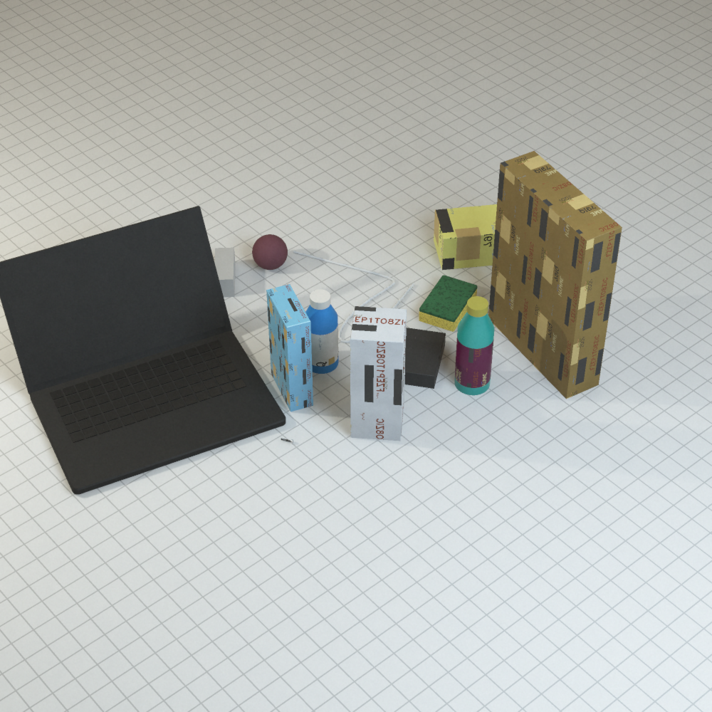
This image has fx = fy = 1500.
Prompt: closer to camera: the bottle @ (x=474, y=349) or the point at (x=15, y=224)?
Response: The bottle @ (x=474, y=349)

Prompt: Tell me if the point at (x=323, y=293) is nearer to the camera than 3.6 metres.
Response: Yep

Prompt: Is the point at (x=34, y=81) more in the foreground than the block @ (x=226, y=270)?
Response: Nope

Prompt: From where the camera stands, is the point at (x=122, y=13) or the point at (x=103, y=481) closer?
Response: The point at (x=103, y=481)

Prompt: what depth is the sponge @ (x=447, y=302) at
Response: ~2.31 metres

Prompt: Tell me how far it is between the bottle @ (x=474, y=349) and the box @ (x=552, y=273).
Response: ~0.16 metres

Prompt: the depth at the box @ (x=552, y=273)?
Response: ~2.10 metres

